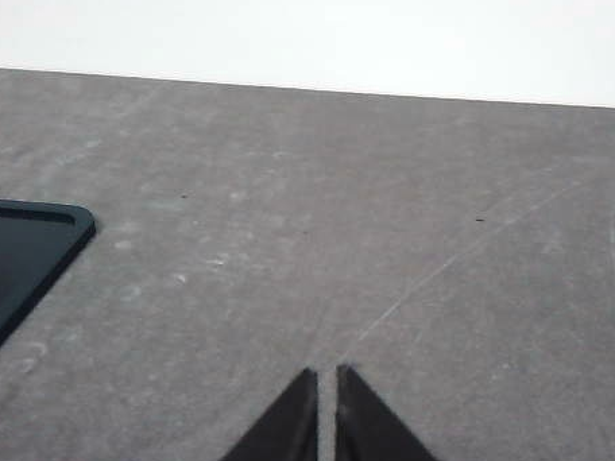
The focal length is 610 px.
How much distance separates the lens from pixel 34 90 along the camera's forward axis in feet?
2.243

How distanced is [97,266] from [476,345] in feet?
0.777

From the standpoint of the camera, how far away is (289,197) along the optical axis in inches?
18.86

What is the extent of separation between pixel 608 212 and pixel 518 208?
0.230 feet

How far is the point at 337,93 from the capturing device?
71.1cm

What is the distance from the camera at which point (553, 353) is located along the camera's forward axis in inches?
12.83

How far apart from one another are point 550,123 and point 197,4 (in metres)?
0.406

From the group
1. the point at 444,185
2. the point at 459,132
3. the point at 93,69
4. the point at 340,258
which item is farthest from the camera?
the point at 93,69

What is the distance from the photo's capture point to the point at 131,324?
34.2cm

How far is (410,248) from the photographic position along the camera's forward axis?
0.418 metres

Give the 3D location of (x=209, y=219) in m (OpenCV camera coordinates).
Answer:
(-0.071, -0.008, 0.446)

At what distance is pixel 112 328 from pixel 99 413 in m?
0.062

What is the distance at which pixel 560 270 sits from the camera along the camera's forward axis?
397 millimetres

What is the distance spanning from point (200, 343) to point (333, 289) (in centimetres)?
9.0

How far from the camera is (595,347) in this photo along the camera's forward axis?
0.331 metres

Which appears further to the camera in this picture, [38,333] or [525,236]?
[525,236]

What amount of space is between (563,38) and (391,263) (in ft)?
1.338

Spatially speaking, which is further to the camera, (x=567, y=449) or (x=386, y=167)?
(x=386, y=167)

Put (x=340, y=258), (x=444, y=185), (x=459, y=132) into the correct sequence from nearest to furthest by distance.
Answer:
(x=340, y=258)
(x=444, y=185)
(x=459, y=132)

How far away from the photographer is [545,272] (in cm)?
39.4

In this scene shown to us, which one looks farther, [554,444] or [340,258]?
[340,258]

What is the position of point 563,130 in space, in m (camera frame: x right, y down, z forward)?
(0.264, -0.104, 0.627)

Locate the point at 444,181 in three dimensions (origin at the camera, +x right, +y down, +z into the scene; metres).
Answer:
(0.115, -0.041, 0.511)
